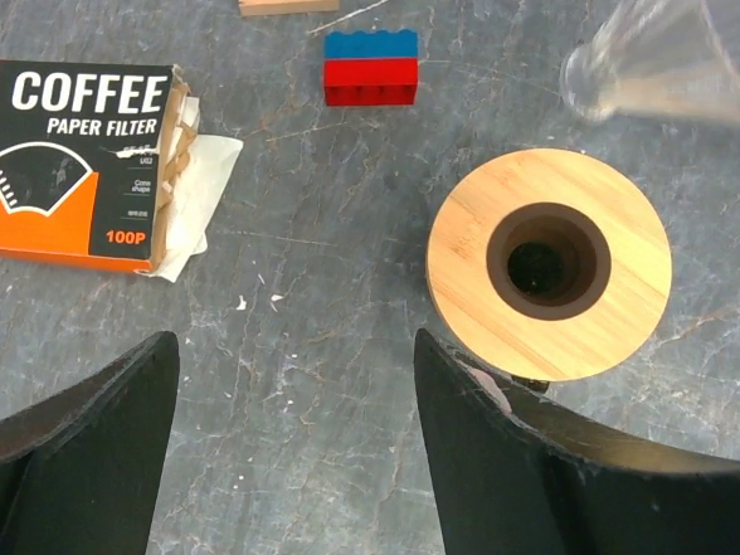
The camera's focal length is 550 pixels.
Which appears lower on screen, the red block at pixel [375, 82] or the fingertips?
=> The fingertips are lower in the 2D image.
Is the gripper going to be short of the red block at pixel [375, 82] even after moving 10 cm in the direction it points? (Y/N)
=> Y
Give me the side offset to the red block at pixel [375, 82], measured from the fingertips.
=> About 5.4 cm right, I think.
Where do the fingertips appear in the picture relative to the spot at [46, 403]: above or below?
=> The fingertips appear above the spot at [46, 403] in the picture.
